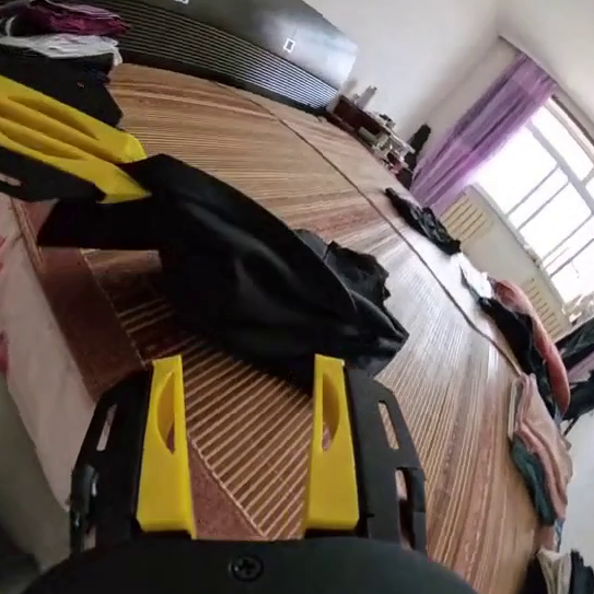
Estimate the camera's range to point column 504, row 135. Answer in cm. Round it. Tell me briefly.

Measured from the camera, point column 504, row 135 is 375cm away.

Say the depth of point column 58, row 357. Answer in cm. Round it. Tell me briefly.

Along the camera's viewing axis, point column 58, row 357 is 27cm out.

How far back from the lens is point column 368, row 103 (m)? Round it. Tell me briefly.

The camera sees point column 368, row 103 at a depth of 2.65m.

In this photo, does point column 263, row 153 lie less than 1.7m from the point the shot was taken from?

yes

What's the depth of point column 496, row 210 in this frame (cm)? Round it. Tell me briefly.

Relative to the camera, point column 496, row 210 sits at a depth of 424cm.

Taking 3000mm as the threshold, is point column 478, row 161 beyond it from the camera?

yes

